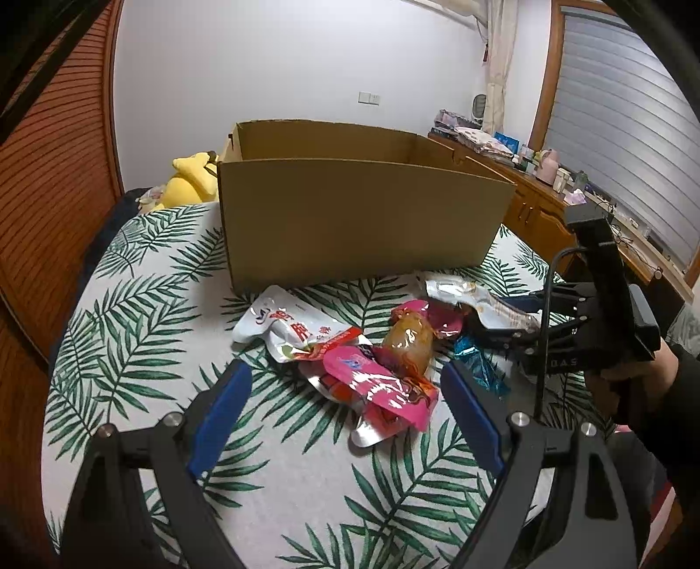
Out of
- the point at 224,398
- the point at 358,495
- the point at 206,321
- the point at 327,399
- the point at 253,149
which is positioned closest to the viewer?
the point at 224,398

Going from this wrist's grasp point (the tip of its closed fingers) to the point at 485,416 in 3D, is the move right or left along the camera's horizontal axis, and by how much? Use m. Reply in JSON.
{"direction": "right", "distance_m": 0.045}

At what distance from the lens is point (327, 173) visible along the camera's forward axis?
17.9 centimetres

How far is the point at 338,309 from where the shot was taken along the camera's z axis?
0.240m

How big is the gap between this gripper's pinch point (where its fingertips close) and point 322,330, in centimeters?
8.5

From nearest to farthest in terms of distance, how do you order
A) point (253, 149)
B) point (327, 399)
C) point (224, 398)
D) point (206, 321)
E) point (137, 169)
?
point (224, 398) → point (327, 399) → point (206, 321) → point (253, 149) → point (137, 169)

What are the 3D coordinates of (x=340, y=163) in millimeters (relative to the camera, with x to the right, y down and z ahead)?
(-5, -91, 177)

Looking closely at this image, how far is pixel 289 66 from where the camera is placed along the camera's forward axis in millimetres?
1340

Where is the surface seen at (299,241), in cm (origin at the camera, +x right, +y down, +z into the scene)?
(-4.0, -4.0, 21.6)

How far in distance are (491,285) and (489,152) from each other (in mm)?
1658

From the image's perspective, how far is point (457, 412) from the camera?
9.2 cm

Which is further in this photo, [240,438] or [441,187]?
[441,187]

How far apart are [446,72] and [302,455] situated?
2.589 metres

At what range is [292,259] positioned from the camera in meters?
0.227

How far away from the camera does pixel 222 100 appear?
135.6 centimetres

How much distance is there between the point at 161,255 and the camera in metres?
0.262

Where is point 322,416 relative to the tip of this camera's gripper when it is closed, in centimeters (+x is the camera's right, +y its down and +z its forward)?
(-1.6, 4.8, 3.2)

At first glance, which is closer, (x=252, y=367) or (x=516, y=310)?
(x=252, y=367)

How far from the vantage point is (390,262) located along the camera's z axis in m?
0.271

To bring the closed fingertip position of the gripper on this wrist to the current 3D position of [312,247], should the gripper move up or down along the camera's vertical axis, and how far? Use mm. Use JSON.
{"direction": "up", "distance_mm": 72}

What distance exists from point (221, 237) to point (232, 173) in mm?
165

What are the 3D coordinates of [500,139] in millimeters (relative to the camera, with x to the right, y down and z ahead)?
(1174, -1162, 1579)

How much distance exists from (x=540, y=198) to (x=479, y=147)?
1.878 ft

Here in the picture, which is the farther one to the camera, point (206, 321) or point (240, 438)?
point (206, 321)

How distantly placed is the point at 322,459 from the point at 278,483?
0.032 m

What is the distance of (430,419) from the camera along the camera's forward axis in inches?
6.63

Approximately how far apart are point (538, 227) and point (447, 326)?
146.0 cm
